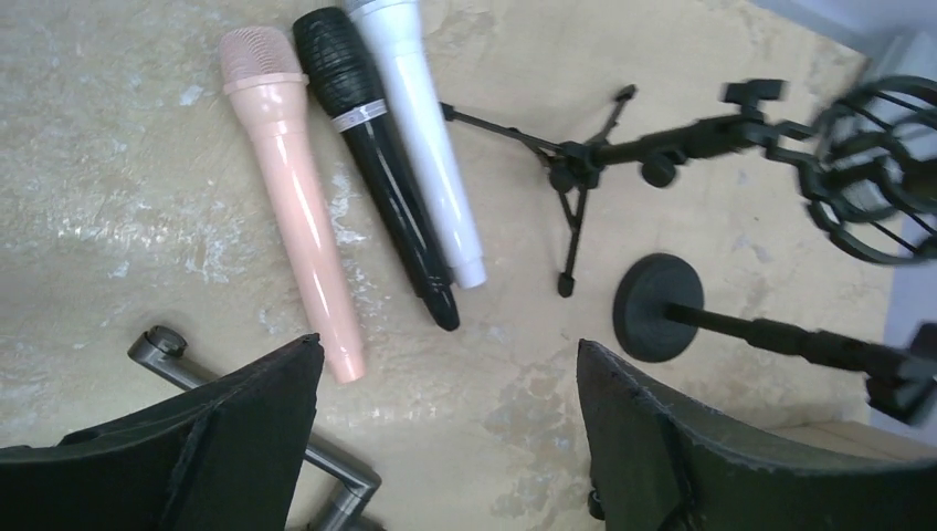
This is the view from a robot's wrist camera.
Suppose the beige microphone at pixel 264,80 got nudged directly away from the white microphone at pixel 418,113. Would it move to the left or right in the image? left
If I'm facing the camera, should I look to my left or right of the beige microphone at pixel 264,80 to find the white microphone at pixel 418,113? left
